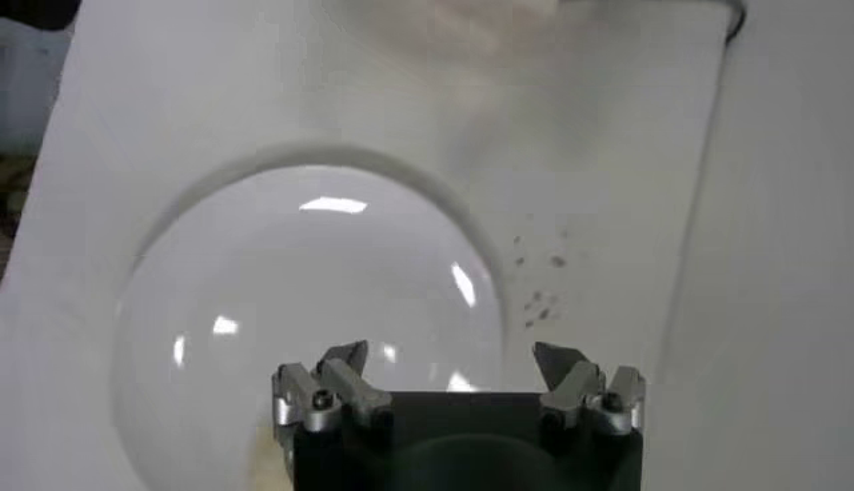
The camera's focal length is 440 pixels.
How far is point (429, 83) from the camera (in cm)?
41.0
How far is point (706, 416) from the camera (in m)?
0.425
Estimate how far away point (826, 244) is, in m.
0.359
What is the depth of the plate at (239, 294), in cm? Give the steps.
Actual size ≈ 30.5 cm
Opposite edges: (113, 383), (470, 245)
Size in pixels = √((470 - 113)² + (383 - 245)²) = 383 px
Depth = focal length · actual size / size in pixels = 440 · 30.5 / 383 = 35.0 cm
